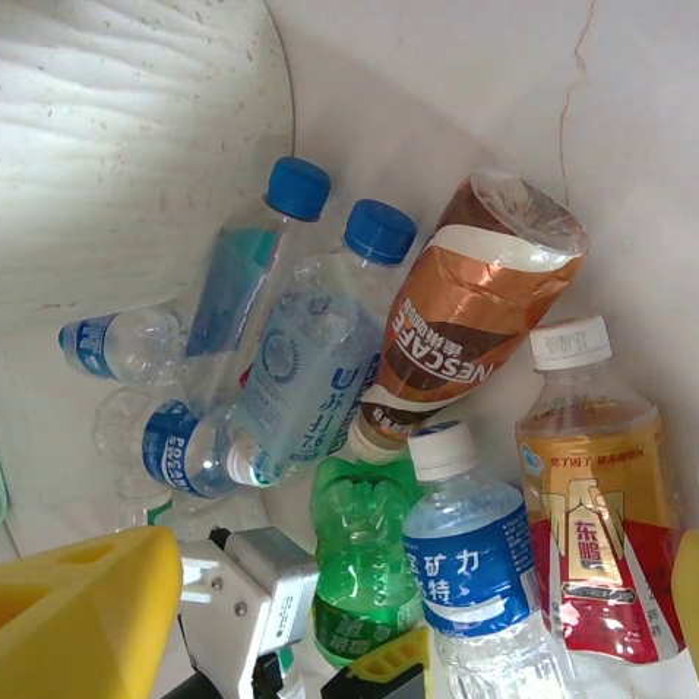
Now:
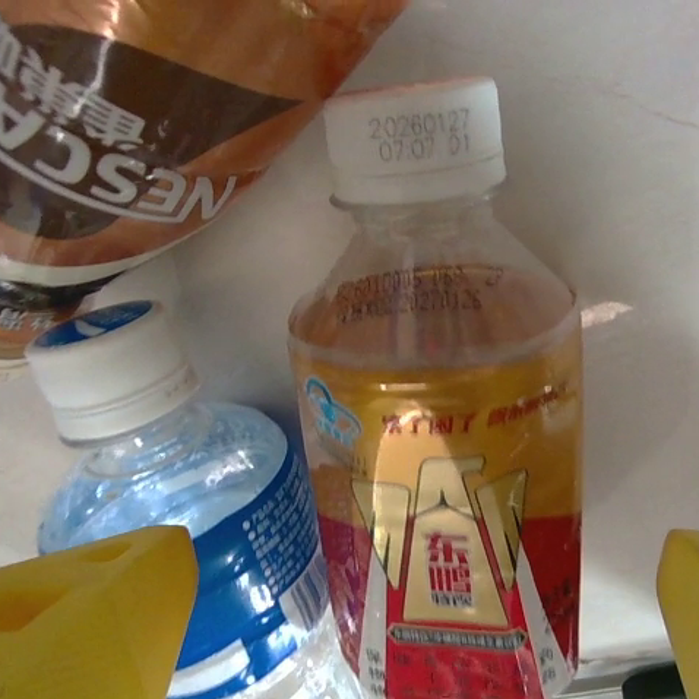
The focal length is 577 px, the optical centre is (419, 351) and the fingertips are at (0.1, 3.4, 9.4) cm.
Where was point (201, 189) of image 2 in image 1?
[479, 369]
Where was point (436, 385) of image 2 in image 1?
[574, 442]
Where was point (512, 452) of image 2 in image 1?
[614, 480]
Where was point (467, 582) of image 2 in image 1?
[598, 553]
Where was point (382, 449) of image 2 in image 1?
[552, 475]
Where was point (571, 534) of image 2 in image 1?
[661, 540]
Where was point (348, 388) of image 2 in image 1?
[538, 446]
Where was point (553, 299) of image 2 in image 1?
[638, 406]
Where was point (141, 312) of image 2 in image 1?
[454, 423]
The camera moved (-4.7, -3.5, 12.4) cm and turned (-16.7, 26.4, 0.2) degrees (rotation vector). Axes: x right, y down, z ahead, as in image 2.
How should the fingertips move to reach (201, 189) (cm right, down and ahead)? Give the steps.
Match in image 1: (479, 369)
Lens distortion: small
With the camera's turn undone = (479, 369) rotated by (16.7, -26.4, -0.2) degrees = (198, 190)
Parallax in x = 198 - 201 = -3 px, too small to triangulate
Depth: about 9.6 cm
Right of the camera = (x - centre x) * depth / focal length = (201 - 419) * 9.6 / 577 = -3.6 cm
Down from the camera = (y - centre y) * depth / focal length = (189 - 351) * 9.6 / 577 = -2.7 cm
From the fingertips = (right, down, depth) - fingertips = (-3.6, -2.7, 9.6) - (0.1, 3.4, 9.4) = (-3.7, -6.1, 0.2) cm
Between the fingers? no
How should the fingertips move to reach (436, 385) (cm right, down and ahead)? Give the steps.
Match in image 1: (574, 442)
Lens distortion: small
With the camera's turn undone = (574, 442) rotated by (16.7, -26.4, -0.2) degrees = (301, 269)
Parallax in x = 301 - 436 = -135 px
Pixels from centre = 301 - 419 = -118 px
Depth = (focal length * move right - pixels from centre * move ahead) / parallax = (577 * (-4.7) - (-118) * 12.4) / (-135) = (-2711.9 - (-1463.2)) / (-135) = -1248.7 / (-135) = 9.2 cm
Right of the camera = (x - centre x) * depth / focal length = (436 - 419) * 9.2 / 577 = 0.3 cm
Down from the camera = (y - centre y) * depth / focal length = (385 - 351) * 9.2 / 577 = 0.5 cm
From the fingertips = (right, down, depth) - fingertips = (0.3, 0.5, 9.2) - (0.1, 3.4, 9.4) = (0.2, -2.9, -0.2) cm
Between the fingers? no
